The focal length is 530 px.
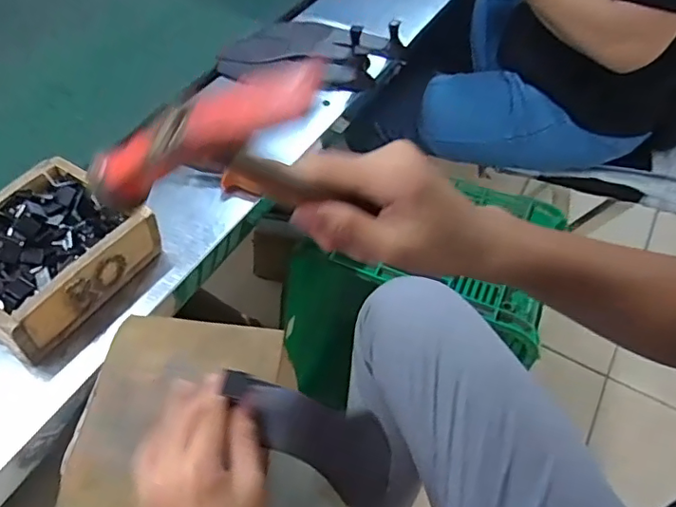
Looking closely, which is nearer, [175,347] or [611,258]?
[611,258]

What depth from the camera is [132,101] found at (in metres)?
0.77

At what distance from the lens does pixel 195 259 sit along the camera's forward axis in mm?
558

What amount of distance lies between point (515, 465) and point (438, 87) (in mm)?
639

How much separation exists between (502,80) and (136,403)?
0.81 m

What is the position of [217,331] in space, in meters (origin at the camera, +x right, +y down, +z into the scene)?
(-0.111, 0.072, 0.474)

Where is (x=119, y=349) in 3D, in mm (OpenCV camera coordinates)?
(-191, 84, 437)

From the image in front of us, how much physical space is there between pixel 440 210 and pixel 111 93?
63.5 centimetres

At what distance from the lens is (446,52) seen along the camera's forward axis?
1.16m

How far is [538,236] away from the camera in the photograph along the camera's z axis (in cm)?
37.6

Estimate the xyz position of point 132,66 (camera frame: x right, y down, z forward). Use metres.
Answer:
(-0.319, -0.288, 0.799)

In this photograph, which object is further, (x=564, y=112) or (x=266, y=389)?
(x=564, y=112)

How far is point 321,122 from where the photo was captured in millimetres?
788

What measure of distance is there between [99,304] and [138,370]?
4.24 inches

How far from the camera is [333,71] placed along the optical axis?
78.7 cm

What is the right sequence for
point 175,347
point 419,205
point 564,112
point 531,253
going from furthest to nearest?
point 564,112 → point 175,347 → point 531,253 → point 419,205

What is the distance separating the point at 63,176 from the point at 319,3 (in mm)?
597

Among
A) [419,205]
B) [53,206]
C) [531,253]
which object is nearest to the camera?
[419,205]

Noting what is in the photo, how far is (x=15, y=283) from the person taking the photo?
1.518 feet

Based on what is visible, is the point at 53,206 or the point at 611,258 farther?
the point at 53,206

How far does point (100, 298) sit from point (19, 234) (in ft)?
0.33

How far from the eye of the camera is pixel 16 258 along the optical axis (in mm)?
473

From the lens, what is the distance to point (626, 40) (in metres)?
0.76
